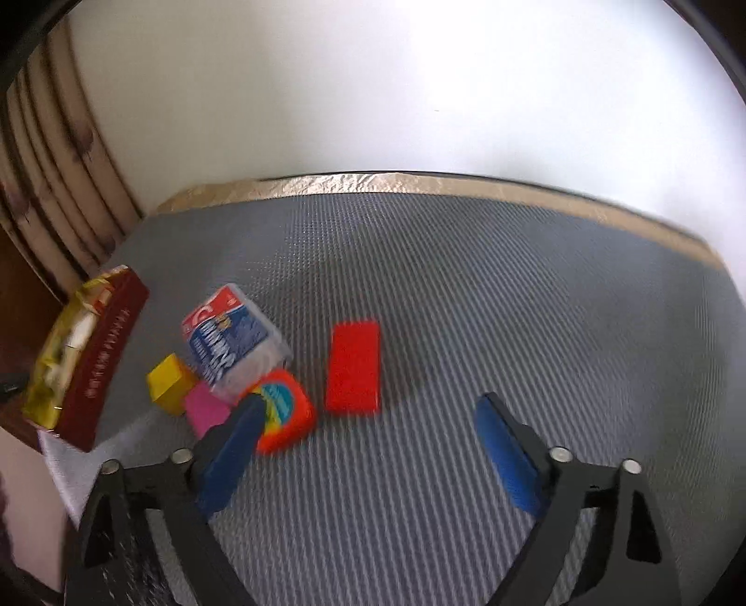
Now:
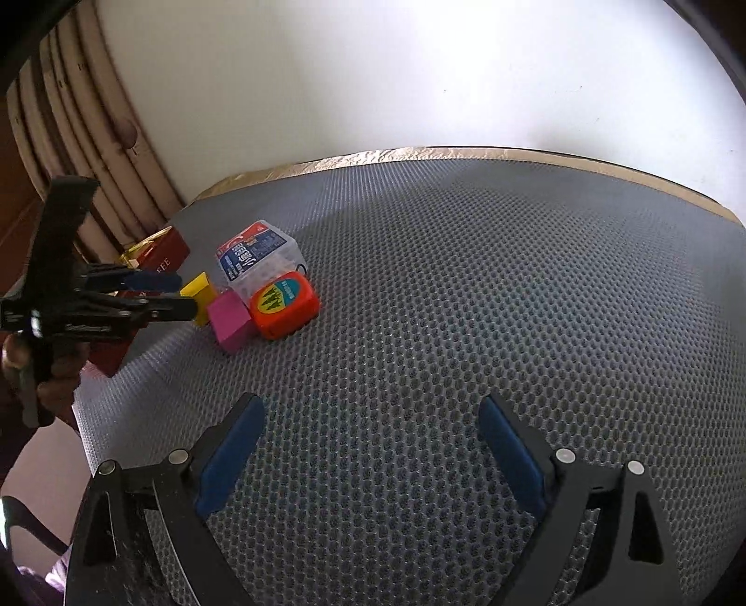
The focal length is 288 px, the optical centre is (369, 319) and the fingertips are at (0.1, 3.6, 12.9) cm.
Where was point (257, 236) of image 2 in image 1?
[230, 313]
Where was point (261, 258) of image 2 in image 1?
[241, 357]
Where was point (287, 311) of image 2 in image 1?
[284, 432]
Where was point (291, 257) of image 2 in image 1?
[276, 354]
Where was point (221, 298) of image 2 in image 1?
[196, 391]
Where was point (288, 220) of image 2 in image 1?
[259, 269]
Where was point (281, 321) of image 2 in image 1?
[280, 443]
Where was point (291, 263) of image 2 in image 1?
[277, 360]
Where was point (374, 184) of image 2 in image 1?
[356, 224]
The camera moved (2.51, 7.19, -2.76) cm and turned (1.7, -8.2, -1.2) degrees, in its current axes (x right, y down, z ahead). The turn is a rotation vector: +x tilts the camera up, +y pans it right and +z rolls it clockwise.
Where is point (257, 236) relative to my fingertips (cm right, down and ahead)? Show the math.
Match in image 1: (230, 313)
Lens distortion: too large to triangulate
Depth by eye ≈ 22.5 cm
Right of the camera ≈ -9.6 cm
Down from the camera ≈ -7.2 cm
From the fingertips = (right, down, depth) − fingertips = (-9.6, -7.2, 22.5) − (0.1, 3.6, 12.9) = (-9.7, -10.8, 9.6) cm
Would closing now pinch that exact spot? no
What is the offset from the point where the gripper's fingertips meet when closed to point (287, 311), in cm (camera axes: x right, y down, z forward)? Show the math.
Match in image 1: (284, 432)
Lens distortion: small
With the camera's turn undone = (284, 432) rotated by (-1.7, 8.2, 1.2) degrees = (324, 437)
Shift in y = 437 − 311 = 126 px
Pixels from centre = 437 − 319 = 118 px
Depth = (focal length × move down − pixels from centre × move ahead) / shift = (288 × 7.19 − 118 × (-2.76)) / 126 = (2070.72 − (-325.68)) / 126 = 2396.4 / 126 = 19.0 cm
Right of the camera ≈ -5.6 cm
Down from the camera ≈ -0.6 cm
From the fingertips = (right, down, depth) − fingertips = (-5.6, -0.6, 19.0) − (0.1, 3.6, 12.9) = (-5.7, -4.2, 6.1) cm
Would closing now pinch that exact spot? no
